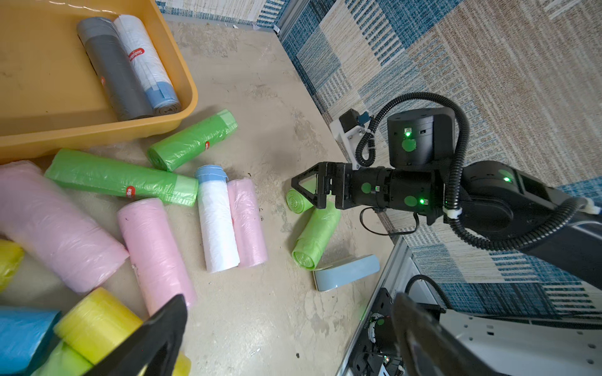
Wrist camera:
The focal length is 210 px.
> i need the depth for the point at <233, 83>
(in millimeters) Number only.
453
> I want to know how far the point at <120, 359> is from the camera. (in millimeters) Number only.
61
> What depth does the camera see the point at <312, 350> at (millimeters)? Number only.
361
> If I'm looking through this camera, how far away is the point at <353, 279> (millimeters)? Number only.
401
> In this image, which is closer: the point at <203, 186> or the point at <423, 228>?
point at <203, 186>
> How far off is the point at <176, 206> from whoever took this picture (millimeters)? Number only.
307
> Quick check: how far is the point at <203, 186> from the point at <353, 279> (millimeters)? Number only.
313
